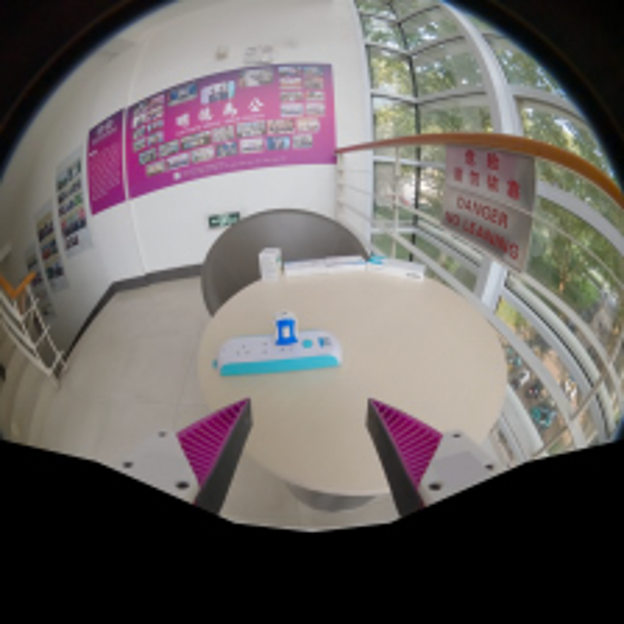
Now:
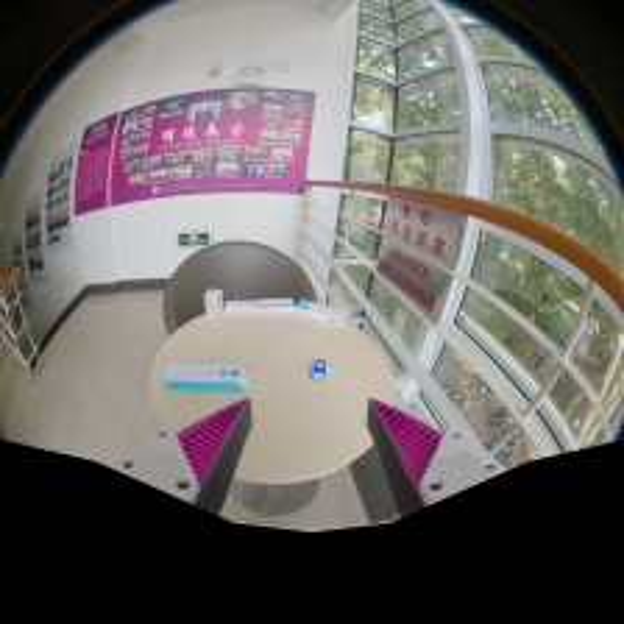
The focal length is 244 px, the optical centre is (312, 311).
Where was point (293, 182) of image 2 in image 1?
[324, 151]
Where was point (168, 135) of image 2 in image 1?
[183, 120]
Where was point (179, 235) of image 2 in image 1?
[208, 217]
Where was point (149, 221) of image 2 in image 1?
[174, 208]
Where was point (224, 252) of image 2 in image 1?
[264, 221]
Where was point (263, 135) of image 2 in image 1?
[284, 108]
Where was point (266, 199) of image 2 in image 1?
[296, 171]
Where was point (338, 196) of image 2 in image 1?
[371, 163]
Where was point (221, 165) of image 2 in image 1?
[245, 142]
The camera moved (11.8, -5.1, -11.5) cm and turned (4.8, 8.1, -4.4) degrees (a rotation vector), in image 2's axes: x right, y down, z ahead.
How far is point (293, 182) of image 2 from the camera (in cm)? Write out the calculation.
Same point in image 1: (324, 151)
Lens distortion: too large to triangulate
Depth ~ 222.3 cm
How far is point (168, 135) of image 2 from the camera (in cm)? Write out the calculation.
Same point in image 1: (183, 120)
Lens distortion: too large to triangulate
Depth ~ 160.3 cm
